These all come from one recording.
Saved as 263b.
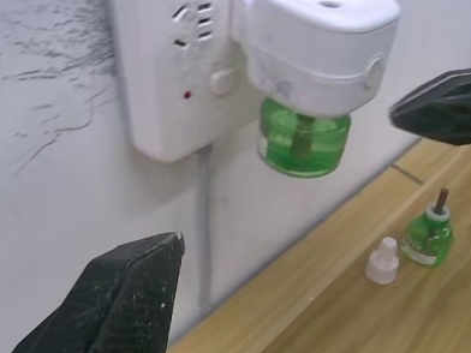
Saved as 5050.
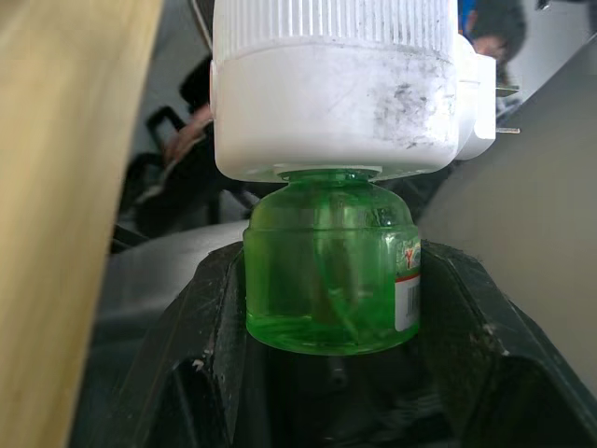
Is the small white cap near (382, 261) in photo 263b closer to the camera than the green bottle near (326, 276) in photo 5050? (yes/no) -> no
